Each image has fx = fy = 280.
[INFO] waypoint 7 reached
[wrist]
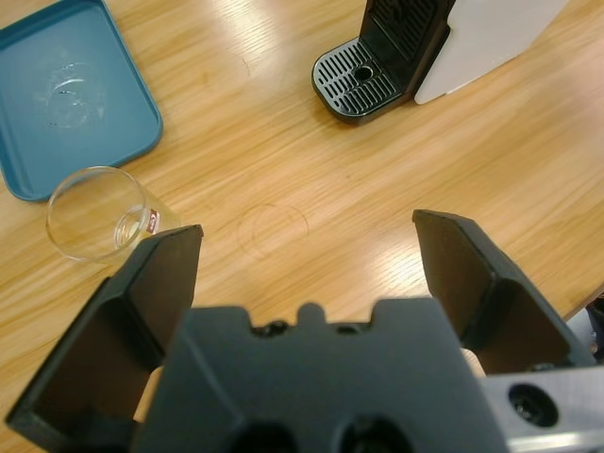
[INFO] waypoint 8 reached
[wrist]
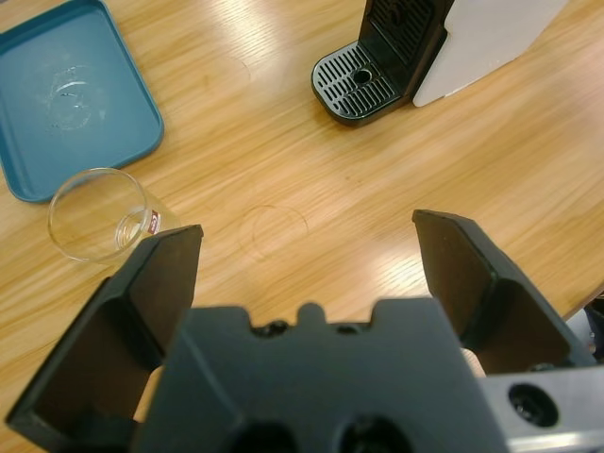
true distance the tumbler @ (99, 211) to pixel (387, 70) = 34 cm
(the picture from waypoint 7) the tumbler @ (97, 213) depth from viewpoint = 29 cm
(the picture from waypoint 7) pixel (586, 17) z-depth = 37 cm
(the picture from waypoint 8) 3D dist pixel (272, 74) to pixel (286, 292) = 26 cm
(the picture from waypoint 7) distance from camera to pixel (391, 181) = 31 cm
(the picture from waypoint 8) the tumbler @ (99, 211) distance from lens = 29 cm
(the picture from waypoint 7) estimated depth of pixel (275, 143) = 31 cm
